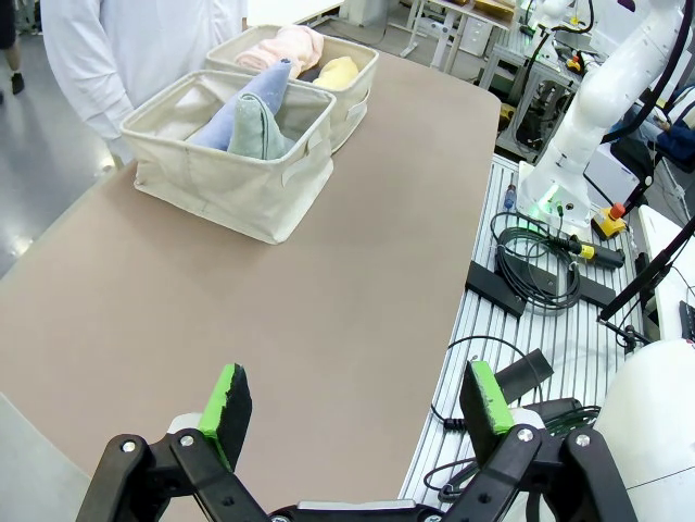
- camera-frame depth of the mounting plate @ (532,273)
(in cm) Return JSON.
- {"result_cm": 78.4}
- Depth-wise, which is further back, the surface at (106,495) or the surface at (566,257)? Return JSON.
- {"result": "surface at (566,257)"}
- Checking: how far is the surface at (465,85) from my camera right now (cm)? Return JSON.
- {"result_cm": 99.7}
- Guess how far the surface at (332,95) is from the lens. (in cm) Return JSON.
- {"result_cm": 57.0}
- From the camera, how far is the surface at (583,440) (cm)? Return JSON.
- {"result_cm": 8.6}
